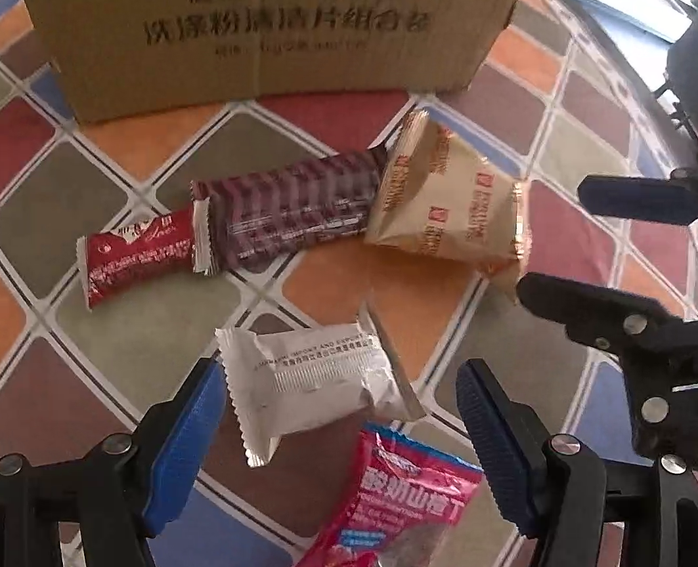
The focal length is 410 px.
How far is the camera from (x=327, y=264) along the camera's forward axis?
16.9 cm

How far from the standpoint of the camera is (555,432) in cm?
15.9

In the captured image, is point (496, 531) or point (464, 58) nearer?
point (496, 531)

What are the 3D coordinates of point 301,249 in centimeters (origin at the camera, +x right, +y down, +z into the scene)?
(-2.0, -1.4, 16.7)

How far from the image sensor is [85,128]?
0.569 feet

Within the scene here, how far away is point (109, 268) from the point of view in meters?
0.136

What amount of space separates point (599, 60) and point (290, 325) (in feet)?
1.192

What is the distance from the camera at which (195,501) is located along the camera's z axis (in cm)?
12.8

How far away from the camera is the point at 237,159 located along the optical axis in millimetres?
181

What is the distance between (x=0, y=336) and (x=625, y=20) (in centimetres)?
306.2

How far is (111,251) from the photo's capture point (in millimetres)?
136

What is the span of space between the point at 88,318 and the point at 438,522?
0.526ft

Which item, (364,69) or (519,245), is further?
(364,69)

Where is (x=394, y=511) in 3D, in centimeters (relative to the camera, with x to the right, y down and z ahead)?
(1.6, 8.0, 12.5)

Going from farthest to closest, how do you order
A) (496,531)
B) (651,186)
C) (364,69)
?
(364,69), (496,531), (651,186)

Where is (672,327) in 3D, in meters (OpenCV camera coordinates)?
(0.086, 0.013, 0.081)

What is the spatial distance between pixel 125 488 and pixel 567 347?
0.186 meters

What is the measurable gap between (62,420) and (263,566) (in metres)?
0.098

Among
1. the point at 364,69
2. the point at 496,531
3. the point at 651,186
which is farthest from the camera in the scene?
the point at 364,69

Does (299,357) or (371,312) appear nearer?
(299,357)

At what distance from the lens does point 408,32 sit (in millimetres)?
165

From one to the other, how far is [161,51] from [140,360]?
134mm

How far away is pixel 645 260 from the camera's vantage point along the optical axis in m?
0.204
